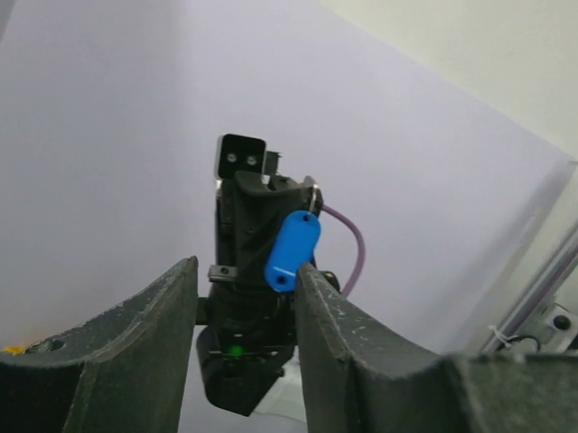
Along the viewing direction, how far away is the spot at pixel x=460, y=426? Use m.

Its depth is about 0.032 metres.

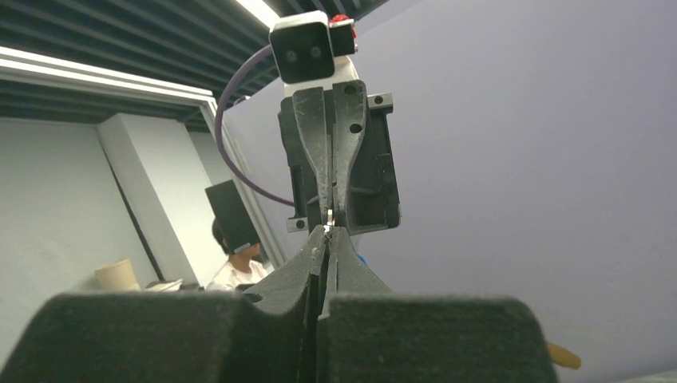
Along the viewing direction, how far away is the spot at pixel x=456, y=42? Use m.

Its depth is about 0.726 metres.

